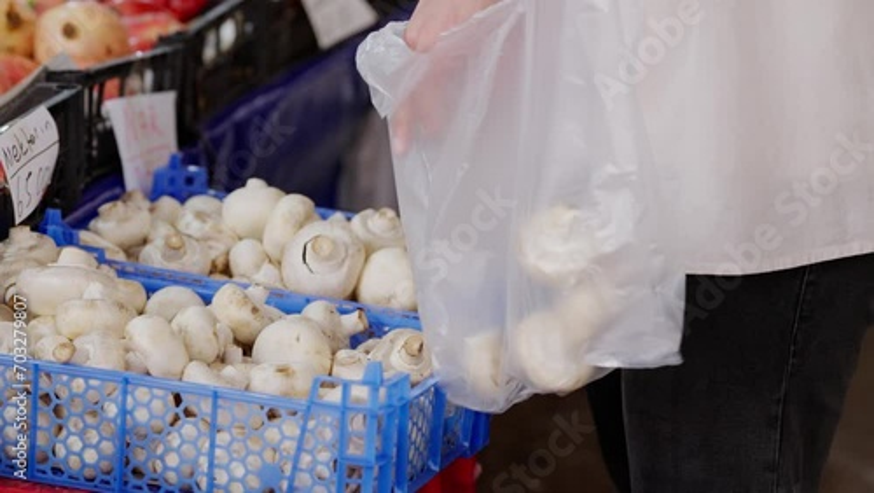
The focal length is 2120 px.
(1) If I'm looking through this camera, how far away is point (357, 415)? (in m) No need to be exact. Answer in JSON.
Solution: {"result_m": 1.4}
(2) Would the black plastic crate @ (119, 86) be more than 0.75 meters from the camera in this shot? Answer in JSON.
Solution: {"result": true}
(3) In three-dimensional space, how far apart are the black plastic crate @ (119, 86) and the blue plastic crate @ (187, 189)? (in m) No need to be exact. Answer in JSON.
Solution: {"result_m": 0.1}
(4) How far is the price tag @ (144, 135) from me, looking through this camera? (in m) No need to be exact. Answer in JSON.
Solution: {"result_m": 1.8}
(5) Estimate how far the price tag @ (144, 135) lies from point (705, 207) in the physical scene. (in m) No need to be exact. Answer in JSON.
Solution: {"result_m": 0.7}
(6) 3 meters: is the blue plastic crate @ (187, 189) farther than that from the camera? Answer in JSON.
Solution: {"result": false}
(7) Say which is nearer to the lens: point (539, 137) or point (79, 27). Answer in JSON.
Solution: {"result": "point (539, 137)"}
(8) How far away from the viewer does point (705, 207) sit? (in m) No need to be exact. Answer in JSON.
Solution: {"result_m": 1.3}
